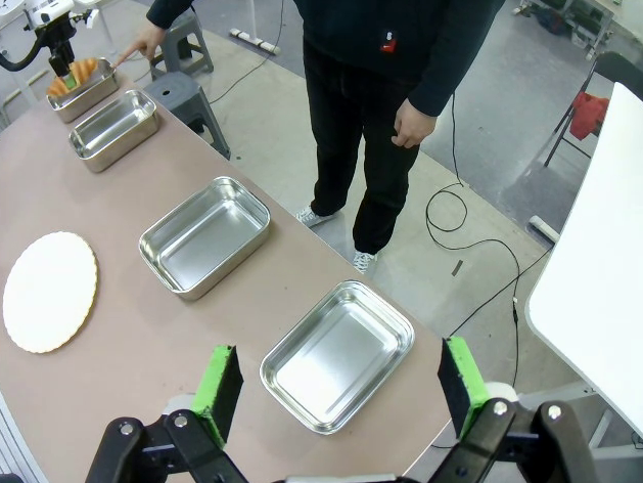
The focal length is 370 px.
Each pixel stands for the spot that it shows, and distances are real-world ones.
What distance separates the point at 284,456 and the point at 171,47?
6.945 ft

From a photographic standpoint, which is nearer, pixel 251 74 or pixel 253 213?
pixel 253 213

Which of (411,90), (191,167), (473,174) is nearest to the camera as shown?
(191,167)

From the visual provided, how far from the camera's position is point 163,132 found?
0.69m

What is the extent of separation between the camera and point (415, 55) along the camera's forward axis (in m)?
0.62

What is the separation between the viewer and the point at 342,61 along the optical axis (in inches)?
28.18

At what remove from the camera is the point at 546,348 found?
1368 mm

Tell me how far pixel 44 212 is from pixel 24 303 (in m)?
0.20

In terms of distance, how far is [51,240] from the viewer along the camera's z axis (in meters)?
0.55

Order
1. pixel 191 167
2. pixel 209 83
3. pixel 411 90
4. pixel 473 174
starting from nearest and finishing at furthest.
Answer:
pixel 191 167, pixel 411 90, pixel 473 174, pixel 209 83

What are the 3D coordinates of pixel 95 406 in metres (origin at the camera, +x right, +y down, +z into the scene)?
(-0.331, 0.240, 0.431)

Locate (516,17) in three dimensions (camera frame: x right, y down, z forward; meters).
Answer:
(2.001, -2.305, 2.923)

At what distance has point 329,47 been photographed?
2.277 feet

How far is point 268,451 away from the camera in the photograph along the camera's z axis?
16.63 inches

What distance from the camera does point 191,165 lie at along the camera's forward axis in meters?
0.65

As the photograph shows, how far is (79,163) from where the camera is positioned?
0.65 m

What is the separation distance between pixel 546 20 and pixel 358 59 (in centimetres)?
375.4

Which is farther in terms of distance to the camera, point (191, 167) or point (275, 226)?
point (191, 167)

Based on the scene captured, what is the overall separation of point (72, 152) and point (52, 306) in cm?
36.5

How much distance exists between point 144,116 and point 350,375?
65.8 cm

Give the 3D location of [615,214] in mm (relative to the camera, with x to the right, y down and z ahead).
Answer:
(670, -66, 649)

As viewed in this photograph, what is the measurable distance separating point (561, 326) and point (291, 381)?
45.2cm

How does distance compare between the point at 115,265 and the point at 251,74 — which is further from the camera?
the point at 251,74
